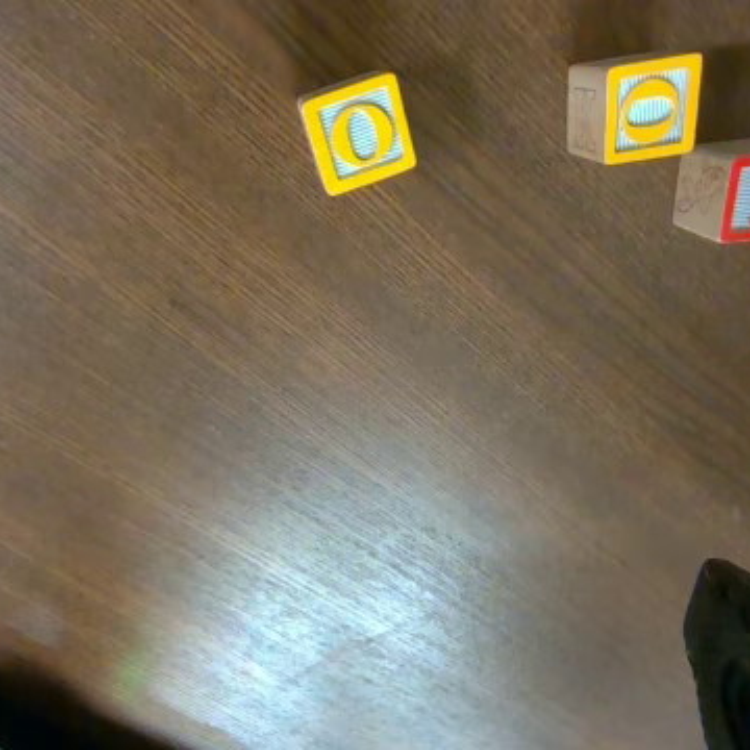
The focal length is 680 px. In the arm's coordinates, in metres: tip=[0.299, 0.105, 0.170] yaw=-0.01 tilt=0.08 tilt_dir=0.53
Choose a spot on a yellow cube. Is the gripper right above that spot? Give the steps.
Yellow cube: pixel (357, 126)
Spot straight below the gripper: (281, 273)
Gap right in the image ≈ 0.023 m
Gap up in the image ≈ 0.055 m
Image right, in the arm's axes = (cos(yaw), sin(yaw)) = (cos(-0.01), sin(-0.01)) = (1.000, -0.010)
Image up, in the arm's axes = (-sin(yaw), cos(yaw)) = (0.010, 1.000)
Move = gap right * image right + gap up * image up = 0.023 * (1.000, -0.010) + 0.055 * (0.010, 1.000) = (0.024, 0.055) m
Target = tip + move = (0.299, 0.105) + (0.024, 0.055) = (0.323, 0.160) m
Length of the move = sqrt(0.024^2 + 0.055^2) = 0.060 m
Lined up (within 0.02 m)? 0.060 >= 0.02, so no
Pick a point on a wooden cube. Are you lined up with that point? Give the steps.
Wooden cube: pixel (634, 94)
Spot straight below the gripper: (281, 273)
Gap right in the image ≈ 0.111 m
Gap up in the image ≈ 0.065 m
Image right, in the arm's axes = (cos(yaw), sin(yaw)) = (cos(-0.01), sin(-0.01)) = (1.000, -0.010)
Image up, in the arm's axes = (-sin(yaw), cos(yaw)) = (0.010, 1.000)
Move = gap right * image right + gap up * image up = 0.111 * (1.000, -0.010) + 0.065 * (0.010, 1.000) = (0.112, 0.064) m
Target = tip + move = (0.299, 0.105) + (0.112, 0.064) = (0.411, 0.169) m
Length of the move = sqrt(0.112^2 + 0.064^2) = 0.129 m
Lined up (within 0.02 m)? 0.129 >= 0.02, so no
